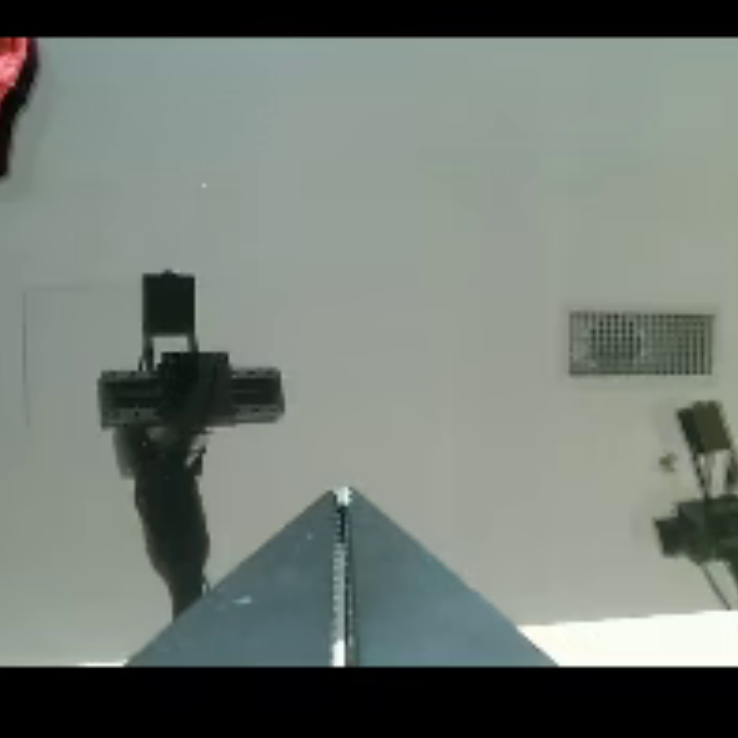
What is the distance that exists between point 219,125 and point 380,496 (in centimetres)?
18.4

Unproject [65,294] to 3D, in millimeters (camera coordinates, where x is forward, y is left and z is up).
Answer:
(389, 133, 33)

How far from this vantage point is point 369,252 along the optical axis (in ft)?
1.333

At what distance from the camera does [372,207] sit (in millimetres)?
405

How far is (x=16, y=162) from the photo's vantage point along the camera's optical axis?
38.4 cm

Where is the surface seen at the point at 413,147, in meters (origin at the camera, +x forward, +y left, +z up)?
(0.407, -0.020, 0.100)

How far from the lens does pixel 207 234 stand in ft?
1.294

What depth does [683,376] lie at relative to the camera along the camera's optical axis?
0.445 metres

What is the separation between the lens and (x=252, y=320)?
398 millimetres

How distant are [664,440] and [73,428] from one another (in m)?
0.282

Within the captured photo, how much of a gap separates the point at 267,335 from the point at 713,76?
241mm

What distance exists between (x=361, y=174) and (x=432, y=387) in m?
0.103

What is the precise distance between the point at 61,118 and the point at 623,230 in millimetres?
259

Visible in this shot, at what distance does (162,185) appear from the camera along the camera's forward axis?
38.8 centimetres

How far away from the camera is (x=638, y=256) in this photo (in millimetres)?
430

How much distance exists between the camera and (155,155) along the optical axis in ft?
1.276

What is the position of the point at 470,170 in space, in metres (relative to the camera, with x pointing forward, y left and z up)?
(0.412, -0.046, 0.091)

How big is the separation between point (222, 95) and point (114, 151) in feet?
0.175
